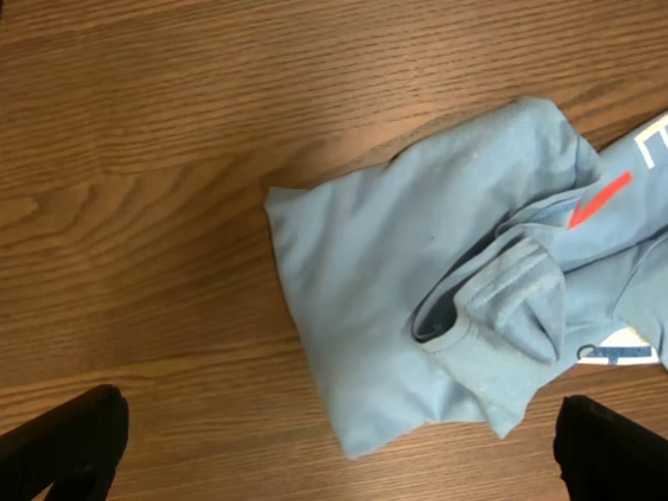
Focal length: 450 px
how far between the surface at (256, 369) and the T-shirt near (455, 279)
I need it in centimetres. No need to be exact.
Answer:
Around 15 cm.
